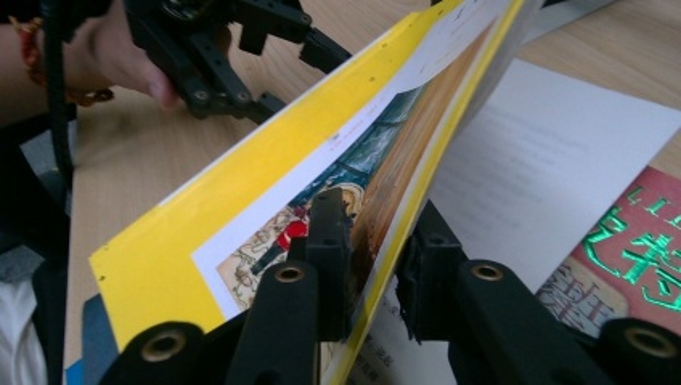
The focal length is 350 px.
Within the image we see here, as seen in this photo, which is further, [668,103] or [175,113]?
[175,113]

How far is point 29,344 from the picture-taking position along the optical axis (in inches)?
10.36

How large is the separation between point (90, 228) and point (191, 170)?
84mm

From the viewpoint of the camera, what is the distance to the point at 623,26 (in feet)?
0.868

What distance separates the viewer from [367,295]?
0.269 feet

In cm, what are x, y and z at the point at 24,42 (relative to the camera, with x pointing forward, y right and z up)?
(25.3, -22.9, 10.9)

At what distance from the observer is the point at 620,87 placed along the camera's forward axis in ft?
0.762

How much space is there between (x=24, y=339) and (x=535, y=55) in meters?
0.448

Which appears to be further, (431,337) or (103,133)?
(103,133)

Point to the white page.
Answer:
[554, 161]

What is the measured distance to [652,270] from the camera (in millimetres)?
114

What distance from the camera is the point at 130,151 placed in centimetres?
30.1

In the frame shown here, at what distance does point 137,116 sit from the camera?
1.082 feet

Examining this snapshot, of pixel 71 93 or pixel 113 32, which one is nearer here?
pixel 113 32

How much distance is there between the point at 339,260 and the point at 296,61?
0.294 meters

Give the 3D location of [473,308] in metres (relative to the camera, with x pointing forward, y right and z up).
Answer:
(0.062, 0.024, -0.021)

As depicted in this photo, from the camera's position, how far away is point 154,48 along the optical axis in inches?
7.53
